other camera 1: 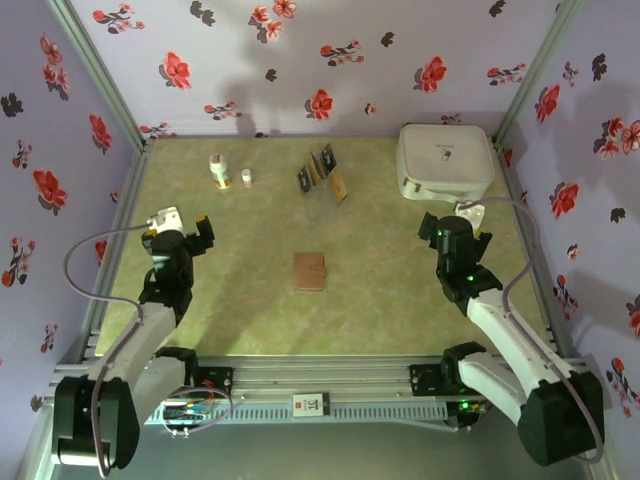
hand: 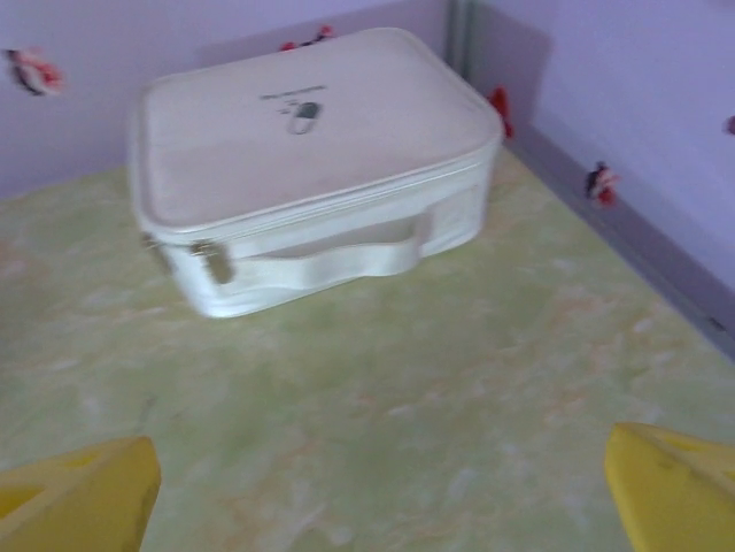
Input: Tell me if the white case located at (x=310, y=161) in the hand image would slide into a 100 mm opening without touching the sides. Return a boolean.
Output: false
